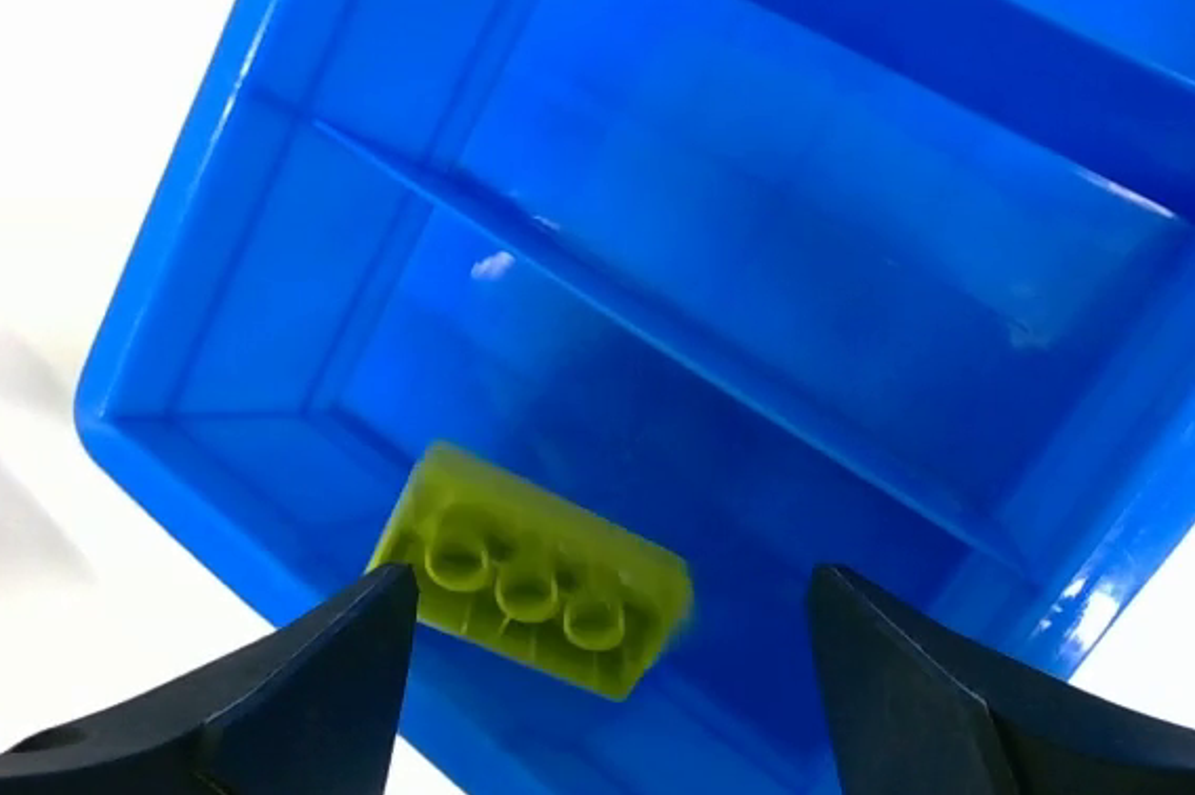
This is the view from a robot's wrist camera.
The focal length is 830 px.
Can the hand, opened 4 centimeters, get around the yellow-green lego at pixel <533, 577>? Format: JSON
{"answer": true}
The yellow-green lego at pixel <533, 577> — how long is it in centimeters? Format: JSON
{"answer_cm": 5.4}
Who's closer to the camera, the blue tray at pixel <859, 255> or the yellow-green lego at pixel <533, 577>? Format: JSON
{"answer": "yellow-green lego"}
